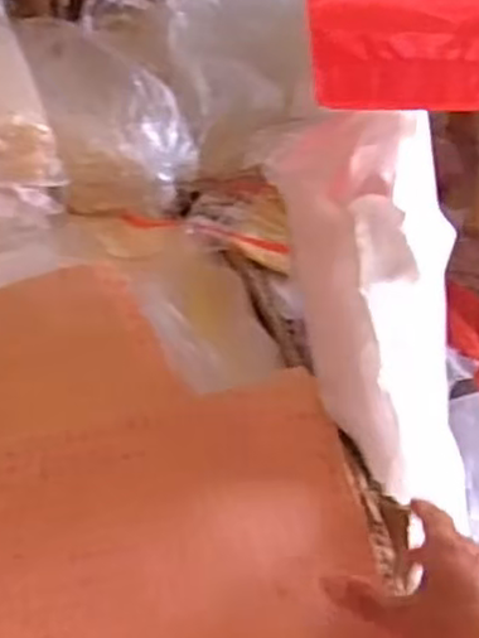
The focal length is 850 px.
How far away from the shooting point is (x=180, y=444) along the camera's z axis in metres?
0.546

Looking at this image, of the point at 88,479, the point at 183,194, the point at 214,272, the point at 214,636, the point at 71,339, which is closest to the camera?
the point at 214,636

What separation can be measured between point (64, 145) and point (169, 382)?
35.2 cm

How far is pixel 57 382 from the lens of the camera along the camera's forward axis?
0.581 m

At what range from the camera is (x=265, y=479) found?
0.526 m

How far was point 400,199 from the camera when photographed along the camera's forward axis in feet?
1.671

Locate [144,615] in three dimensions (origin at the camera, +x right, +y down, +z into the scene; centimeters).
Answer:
(-5.2, 16.3, 46.8)

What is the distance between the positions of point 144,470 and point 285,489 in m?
0.090

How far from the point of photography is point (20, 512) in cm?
51.7

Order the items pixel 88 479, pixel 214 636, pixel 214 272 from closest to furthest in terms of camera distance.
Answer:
pixel 214 636 < pixel 88 479 < pixel 214 272

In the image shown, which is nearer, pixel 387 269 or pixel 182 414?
pixel 387 269

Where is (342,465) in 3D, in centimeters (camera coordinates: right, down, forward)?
(6.6, 9.4, 53.7)

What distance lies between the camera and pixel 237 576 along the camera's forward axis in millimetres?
481

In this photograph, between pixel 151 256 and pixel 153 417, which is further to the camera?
pixel 151 256

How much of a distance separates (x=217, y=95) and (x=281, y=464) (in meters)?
0.553

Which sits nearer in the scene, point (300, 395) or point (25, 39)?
point (300, 395)

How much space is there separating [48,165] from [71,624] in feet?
1.478

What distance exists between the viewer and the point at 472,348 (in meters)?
0.730

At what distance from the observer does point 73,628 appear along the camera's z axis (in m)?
0.462

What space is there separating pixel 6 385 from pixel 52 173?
274 millimetres

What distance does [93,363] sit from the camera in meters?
0.591

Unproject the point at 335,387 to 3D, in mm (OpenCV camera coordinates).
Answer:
(61, 44, 533)

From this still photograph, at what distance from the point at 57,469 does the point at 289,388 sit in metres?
0.158
